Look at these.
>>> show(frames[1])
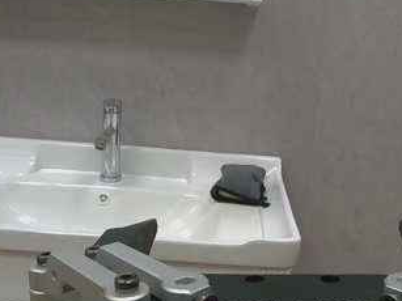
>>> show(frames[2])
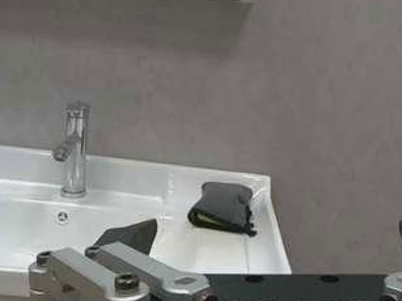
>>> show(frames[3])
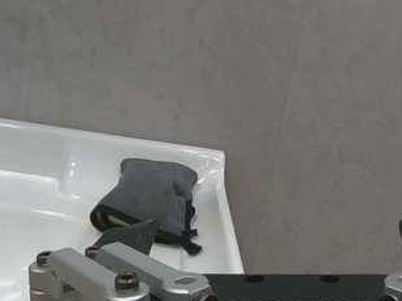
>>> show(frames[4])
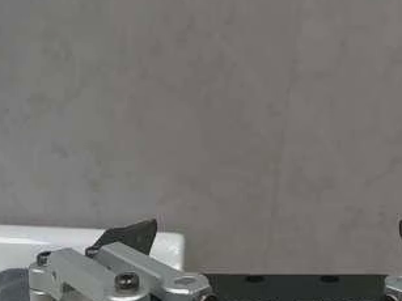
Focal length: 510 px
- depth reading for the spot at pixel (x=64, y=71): 0.4 metres
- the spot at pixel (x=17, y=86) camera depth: 0.4 metres
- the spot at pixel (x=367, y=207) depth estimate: 0.5 metres
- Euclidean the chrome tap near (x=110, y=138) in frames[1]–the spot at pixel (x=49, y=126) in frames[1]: 0.2 metres
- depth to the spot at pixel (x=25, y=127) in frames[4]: 0.5 metres
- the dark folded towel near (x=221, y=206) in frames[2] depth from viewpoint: 1.0 metres
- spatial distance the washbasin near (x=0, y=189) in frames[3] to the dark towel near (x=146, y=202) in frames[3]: 0.2 metres
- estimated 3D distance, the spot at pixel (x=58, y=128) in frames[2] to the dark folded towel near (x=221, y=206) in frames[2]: 0.4 metres
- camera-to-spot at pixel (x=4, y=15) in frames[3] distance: 0.7 metres
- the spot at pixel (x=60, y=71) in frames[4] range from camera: 0.4 metres
